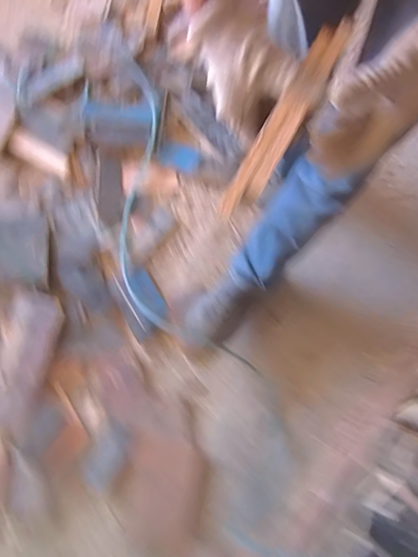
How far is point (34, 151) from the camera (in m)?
1.099
